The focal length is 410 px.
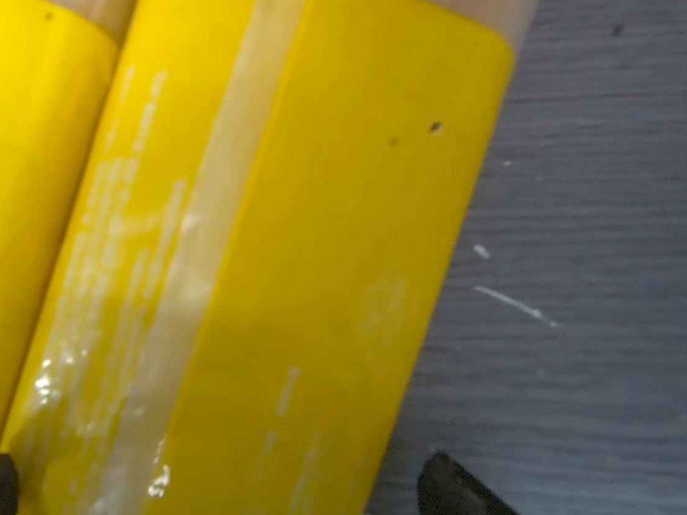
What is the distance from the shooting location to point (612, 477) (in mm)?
122

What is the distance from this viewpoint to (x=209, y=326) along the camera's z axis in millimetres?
79

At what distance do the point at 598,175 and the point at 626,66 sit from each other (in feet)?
0.081

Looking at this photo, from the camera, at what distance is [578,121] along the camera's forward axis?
0.386 feet

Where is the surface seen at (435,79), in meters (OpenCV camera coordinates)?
(0.016, -0.032, 0.087)

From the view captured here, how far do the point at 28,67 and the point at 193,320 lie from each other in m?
0.060

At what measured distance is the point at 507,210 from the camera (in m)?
0.116

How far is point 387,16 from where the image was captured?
0.083 metres

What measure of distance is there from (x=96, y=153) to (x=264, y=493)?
74 millimetres

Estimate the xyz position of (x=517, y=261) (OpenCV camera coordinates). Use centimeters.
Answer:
(3.9, 0.1, 11.7)

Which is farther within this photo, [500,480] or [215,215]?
[500,480]

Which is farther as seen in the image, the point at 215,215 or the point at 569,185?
the point at 569,185

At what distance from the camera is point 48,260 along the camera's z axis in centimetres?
7.8

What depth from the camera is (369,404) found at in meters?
0.089

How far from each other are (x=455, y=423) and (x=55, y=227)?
0.345ft

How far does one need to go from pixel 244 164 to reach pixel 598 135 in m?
0.087

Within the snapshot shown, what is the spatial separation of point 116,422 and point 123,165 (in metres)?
0.050

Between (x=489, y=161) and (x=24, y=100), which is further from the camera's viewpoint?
(x=489, y=161)

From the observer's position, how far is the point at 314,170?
82 mm

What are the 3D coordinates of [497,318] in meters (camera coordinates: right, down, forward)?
(0.035, 0.014, 0.116)

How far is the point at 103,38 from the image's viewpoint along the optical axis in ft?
0.250
